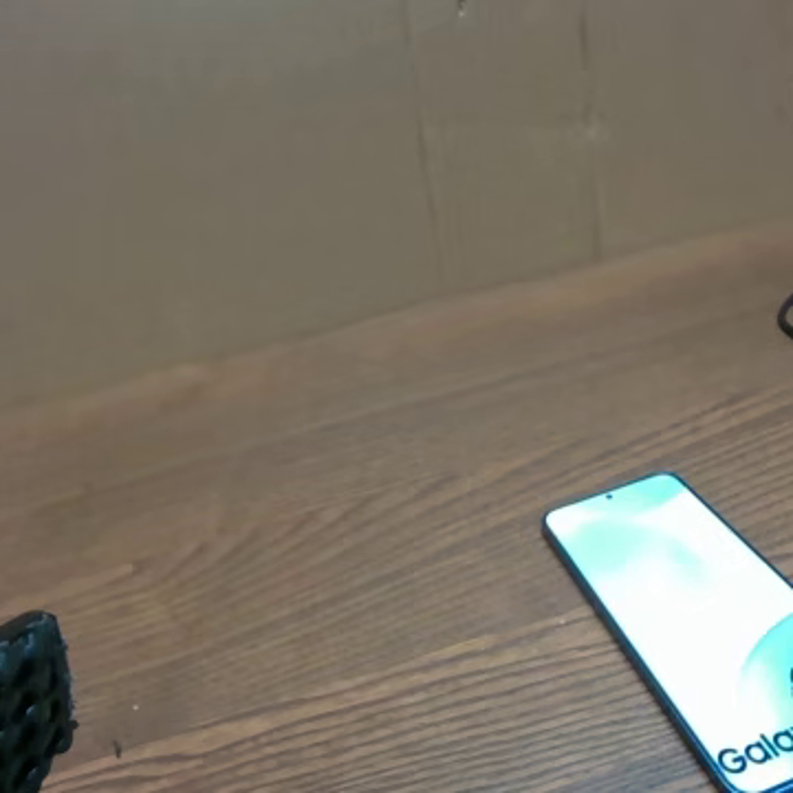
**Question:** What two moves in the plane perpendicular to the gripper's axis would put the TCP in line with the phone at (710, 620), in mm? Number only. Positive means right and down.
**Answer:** [119, 135]

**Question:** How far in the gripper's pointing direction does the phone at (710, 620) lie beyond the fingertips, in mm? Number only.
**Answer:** 149

